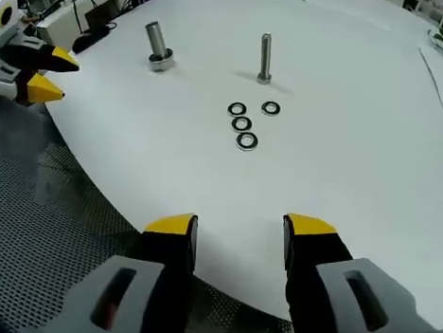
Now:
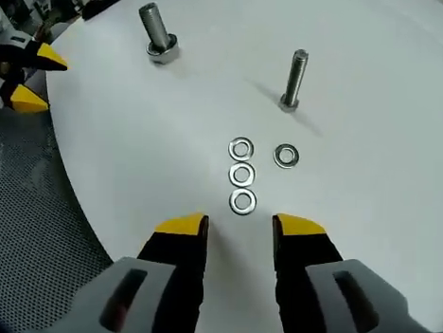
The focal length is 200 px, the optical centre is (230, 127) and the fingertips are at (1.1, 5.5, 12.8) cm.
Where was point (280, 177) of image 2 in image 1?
[270, 123]
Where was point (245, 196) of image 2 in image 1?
[247, 137]
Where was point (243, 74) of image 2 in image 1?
[226, 68]
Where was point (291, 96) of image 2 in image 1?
[265, 71]
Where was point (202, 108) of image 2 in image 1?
[200, 92]
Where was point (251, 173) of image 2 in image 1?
[247, 122]
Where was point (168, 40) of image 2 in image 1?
[165, 52]
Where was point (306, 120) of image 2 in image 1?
[280, 86]
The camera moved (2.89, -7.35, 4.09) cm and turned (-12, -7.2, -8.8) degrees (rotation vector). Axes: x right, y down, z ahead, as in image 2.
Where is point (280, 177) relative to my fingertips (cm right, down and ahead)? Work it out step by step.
Match in image 1: (270, 123)
Lens distortion: small
Corrected for the turn = (270, 123) rotated by (12, 7.2, 8.8) degrees = (302, 88)
Disparity in y = 88 - 177 = -89 px
Pixels from centre = 88 - 127 = -39 px
Depth = (focal length * move down - pixels from centre * move ahead) / disparity = (200 * (-7.35) - (-39) * 4.09) / (-89) = (-1470 - (-159.51)) / (-89) = -1310.49 / (-89) = 14.7 cm
Right of the camera: about 3.9 cm
Down from the camera: about 3.8 cm
Offset = (right, down, depth) - fingertips = (3.9, 3.8, 14.7) - (1.1, 5.5, 12.8) = (2.8, -1.7, 1.9) cm
Between the fingers? no
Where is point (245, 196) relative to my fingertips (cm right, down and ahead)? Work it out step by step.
Match in image 1: (247, 137)
Lens distortion: small
Corrected for the turn = (247, 137) rotated by (12, 7.2, 8.8) degrees = (275, 99)
Disparity in y = 99 - 196 = -97 px
Pixels from centre = 99 - 127 = -28 px
Depth = (focal length * move down - pixels from centre * move ahead) / disparity = (200 * (-7.35) - (-28) * 4.09) / (-97) = (-1470 - (-114.52)) / (-97) = -1355.48 / (-97) = 14.0 cm
Right of the camera: about 1.1 cm
Down from the camera: about 5.0 cm
Offset = (right, down, depth) - fingertips = (1.1, 5.0, 14.0) - (1.1, 5.5, 12.8) = (0.0, -0.5, 1.2) cm
Between the fingers? maybe
